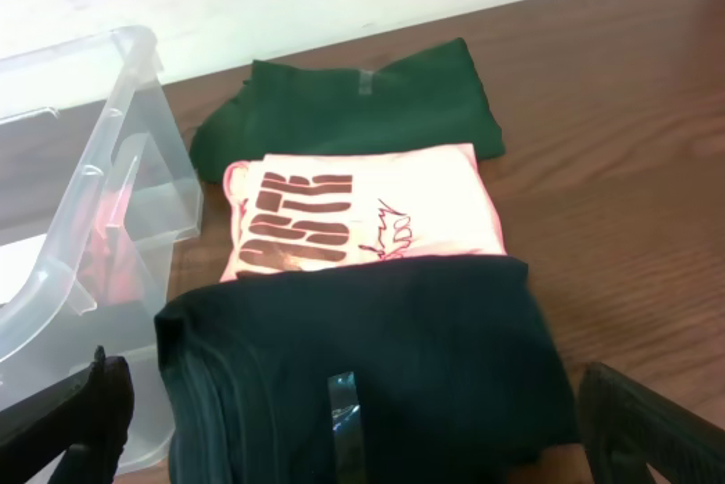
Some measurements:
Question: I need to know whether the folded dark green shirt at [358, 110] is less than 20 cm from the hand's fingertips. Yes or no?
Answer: No

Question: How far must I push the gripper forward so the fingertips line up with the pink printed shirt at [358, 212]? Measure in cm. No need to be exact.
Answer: 20 cm

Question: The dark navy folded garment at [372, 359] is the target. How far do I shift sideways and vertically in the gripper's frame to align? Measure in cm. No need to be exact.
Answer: Right 1 cm and down 7 cm

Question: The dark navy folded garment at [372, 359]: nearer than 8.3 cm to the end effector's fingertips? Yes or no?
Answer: No

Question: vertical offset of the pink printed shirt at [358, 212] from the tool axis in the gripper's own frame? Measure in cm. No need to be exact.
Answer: Down 4 cm

